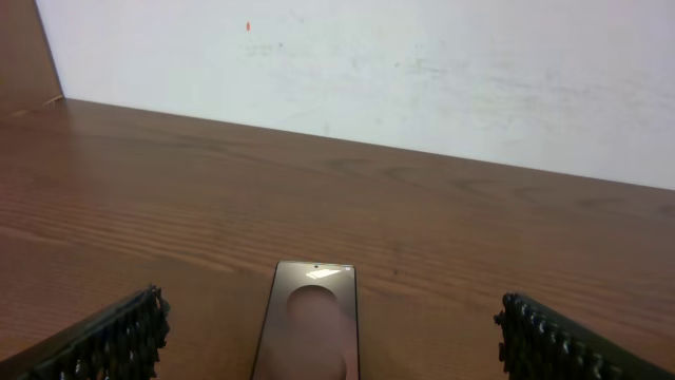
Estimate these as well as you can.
| can see the white wall | YES |
| the surface at (483, 40) range from camera (mm) | 522 |
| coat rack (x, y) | Not in frame |
